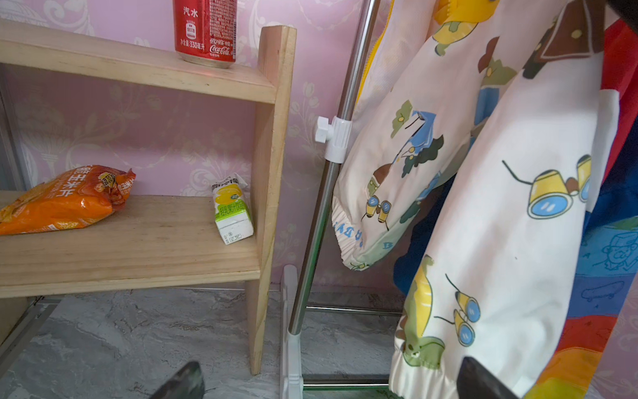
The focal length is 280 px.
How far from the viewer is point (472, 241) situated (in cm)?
21.1

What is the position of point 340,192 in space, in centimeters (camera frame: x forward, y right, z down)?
(35.8, 2.9, -0.8)

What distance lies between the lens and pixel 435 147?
0.914 ft

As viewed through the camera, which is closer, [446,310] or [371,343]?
[446,310]

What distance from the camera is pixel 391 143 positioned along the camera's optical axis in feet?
1.036

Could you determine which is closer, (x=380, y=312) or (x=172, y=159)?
(x=172, y=159)

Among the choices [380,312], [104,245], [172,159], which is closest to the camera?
[104,245]

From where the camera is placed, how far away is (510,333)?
19.7 centimetres

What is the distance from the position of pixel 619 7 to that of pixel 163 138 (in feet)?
1.858

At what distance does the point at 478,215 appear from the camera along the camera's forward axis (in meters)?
0.207

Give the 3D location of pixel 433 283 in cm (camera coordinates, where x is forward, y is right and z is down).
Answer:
(22.5, 9.6, 6.6)

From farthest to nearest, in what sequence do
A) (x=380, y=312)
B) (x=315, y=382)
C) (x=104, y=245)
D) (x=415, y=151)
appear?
(x=380, y=312) → (x=315, y=382) → (x=104, y=245) → (x=415, y=151)

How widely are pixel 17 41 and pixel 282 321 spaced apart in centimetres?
48.6

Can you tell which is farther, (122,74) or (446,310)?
(122,74)

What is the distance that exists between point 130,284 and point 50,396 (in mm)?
231

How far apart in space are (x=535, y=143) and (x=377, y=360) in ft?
1.611

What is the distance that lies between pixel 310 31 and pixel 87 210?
403 mm

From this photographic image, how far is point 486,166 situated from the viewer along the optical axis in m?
0.203

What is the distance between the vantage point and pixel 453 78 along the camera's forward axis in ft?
0.914

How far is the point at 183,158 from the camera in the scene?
1.730ft

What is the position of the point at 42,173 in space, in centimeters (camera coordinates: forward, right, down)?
(50.0, -47.2, -3.9)

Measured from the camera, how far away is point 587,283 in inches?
11.11

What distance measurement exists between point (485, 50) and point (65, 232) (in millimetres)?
520
